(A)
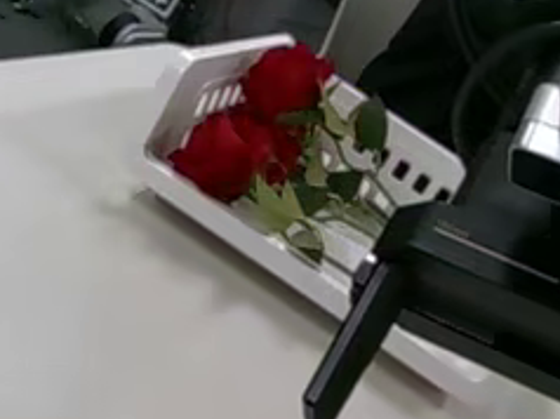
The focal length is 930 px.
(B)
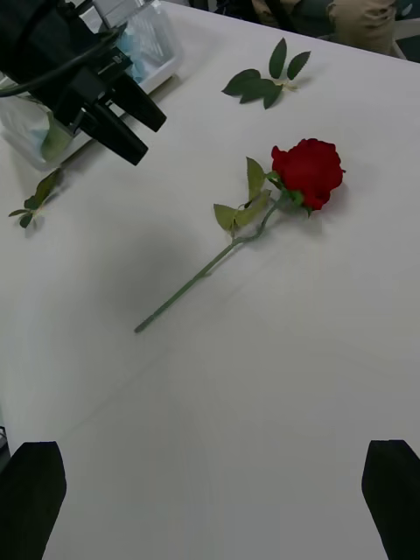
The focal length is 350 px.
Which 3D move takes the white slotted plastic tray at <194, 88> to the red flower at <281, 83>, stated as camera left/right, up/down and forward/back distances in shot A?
right 6.6 centimeters / up 1.1 centimeters / forward 5.8 centimeters
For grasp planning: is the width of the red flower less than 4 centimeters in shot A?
no
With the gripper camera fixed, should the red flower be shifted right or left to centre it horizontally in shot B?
left
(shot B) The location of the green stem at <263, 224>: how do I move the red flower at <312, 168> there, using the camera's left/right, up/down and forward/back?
left 4.6 centimeters / down 5.2 centimeters / forward 5.0 centimeters
